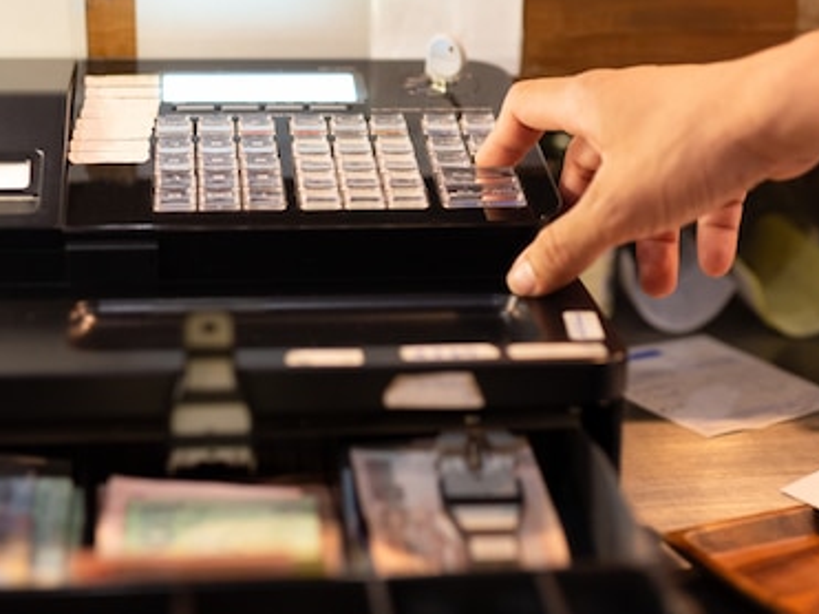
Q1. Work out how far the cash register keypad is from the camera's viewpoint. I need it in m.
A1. It's 1.280 meters away.

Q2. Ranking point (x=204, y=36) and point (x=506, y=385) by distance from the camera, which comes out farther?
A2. That would be point (x=204, y=36).

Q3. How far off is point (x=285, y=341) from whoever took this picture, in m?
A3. The depth is 1.156 meters.

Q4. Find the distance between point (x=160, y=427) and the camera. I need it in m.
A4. That's 1.144 meters.

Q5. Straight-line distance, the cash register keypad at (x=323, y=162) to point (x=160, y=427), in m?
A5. Best guess: 0.189 meters.

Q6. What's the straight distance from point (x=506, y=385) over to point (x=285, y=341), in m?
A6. ~0.099 meters

